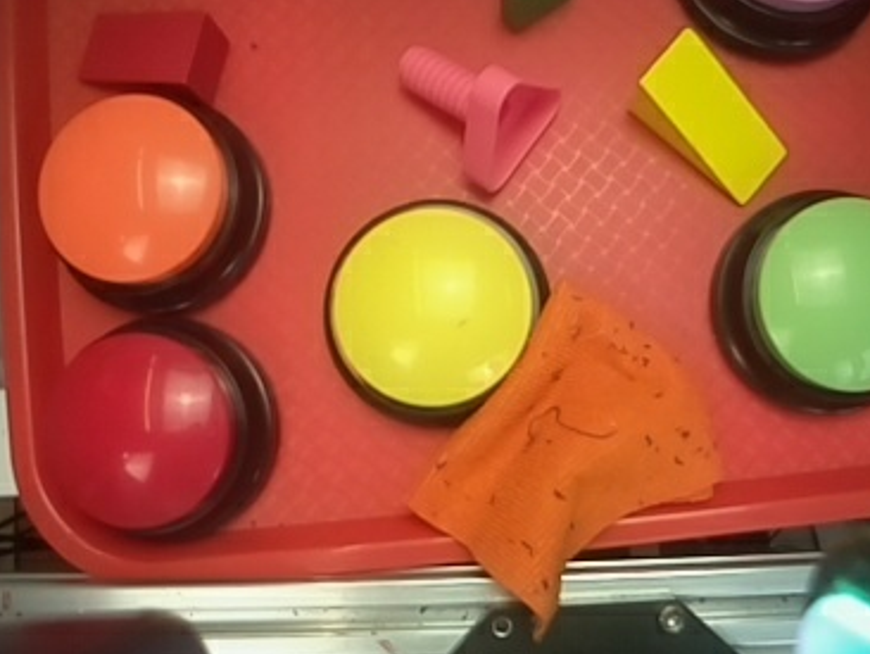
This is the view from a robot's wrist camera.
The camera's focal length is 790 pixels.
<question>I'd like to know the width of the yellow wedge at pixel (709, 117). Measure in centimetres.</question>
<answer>3.4</answer>
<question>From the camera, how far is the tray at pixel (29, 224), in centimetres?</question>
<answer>30.1</answer>
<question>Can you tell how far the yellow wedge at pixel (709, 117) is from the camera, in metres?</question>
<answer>0.299</answer>
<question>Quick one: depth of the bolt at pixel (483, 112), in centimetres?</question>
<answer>27.2</answer>
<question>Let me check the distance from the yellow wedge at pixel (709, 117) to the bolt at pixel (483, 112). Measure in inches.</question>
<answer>3.5</answer>
